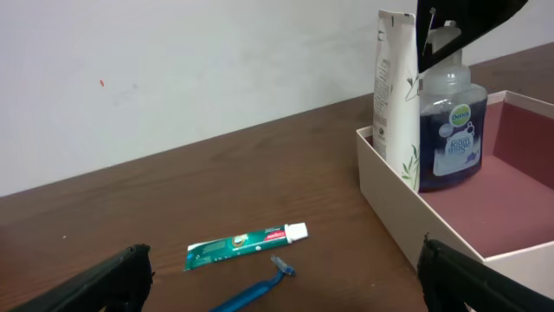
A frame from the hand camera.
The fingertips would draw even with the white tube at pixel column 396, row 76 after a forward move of 6.7in.
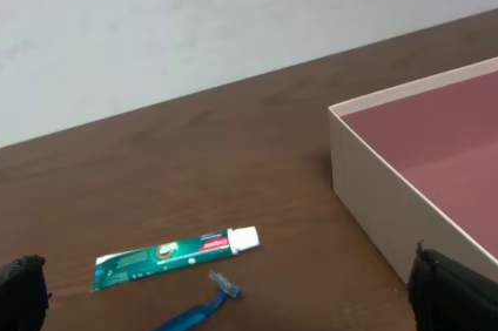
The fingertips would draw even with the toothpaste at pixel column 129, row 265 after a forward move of 6.7in.
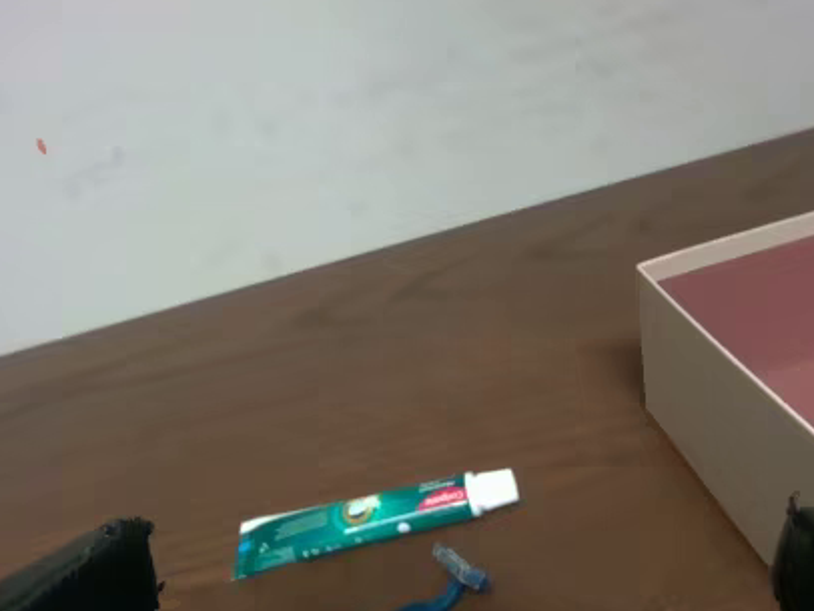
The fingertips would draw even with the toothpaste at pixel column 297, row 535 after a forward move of 6.7in.
